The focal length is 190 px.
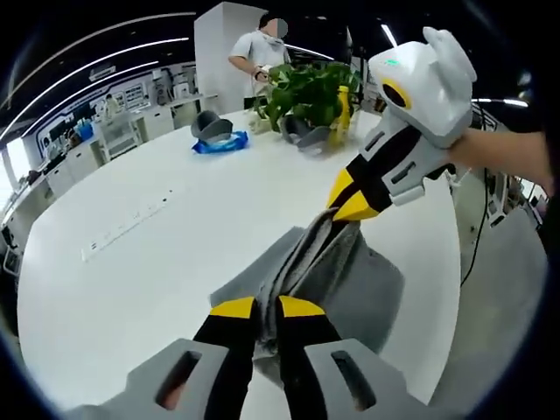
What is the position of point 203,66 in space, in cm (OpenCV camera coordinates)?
(-134.3, -278.0, 248.0)

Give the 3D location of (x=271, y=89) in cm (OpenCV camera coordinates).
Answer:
(-1.0, -43.6, 55.0)

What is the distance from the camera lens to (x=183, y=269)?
232mm

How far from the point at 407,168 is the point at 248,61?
58.29 inches

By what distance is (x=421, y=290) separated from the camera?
19.4cm

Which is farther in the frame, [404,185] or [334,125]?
[334,125]

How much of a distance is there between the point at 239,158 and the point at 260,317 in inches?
17.87

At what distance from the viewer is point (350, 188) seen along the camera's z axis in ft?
0.576

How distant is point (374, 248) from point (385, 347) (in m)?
0.156

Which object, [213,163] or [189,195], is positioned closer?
[189,195]

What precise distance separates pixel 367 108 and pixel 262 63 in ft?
7.018

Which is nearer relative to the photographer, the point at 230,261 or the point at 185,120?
the point at 230,261

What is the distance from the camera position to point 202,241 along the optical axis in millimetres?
272

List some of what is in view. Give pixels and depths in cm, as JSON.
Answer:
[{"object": "yellow bottle", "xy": [345, 113], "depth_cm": 49.1}, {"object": "white table", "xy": [131, 254], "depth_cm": 24.2}, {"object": "grey towel", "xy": [354, 284], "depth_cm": 19.9}, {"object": "potted plant", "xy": [306, 87], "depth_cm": 46.5}, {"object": "person", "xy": [262, 54], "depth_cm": 108.0}]

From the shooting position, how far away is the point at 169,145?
61.8 cm

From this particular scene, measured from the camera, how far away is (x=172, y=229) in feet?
0.944

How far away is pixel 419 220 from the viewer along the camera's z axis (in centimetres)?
30.5

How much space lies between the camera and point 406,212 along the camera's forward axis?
1.067 ft
